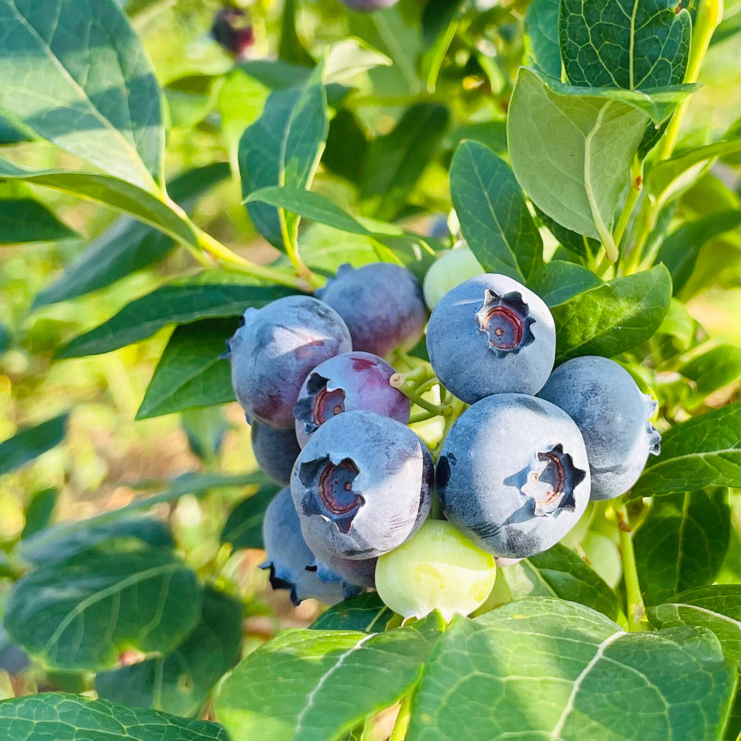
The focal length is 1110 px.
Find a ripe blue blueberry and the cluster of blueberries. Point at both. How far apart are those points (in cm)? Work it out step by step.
Ripe blue blueberry: at (513, 475), depth ≈ 10.9 cm
Cluster of blueberries: at (375, 446), depth ≈ 11.0 cm
Offset in the image plane ≈ 1.4 cm
Depth offset = 11.0 - 10.9 = 0.1 cm
Straight-line distance = √(offset in the image plane² + depth offset²) = √(1.4² + 0.1²) = 1.4 cm
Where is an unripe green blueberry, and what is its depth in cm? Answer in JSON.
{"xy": [435, 573], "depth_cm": 11.5}
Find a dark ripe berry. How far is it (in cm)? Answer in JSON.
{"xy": [361, 485], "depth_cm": 10.9}
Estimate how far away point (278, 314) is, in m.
0.128
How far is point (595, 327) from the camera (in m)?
0.123
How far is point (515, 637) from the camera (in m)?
0.105
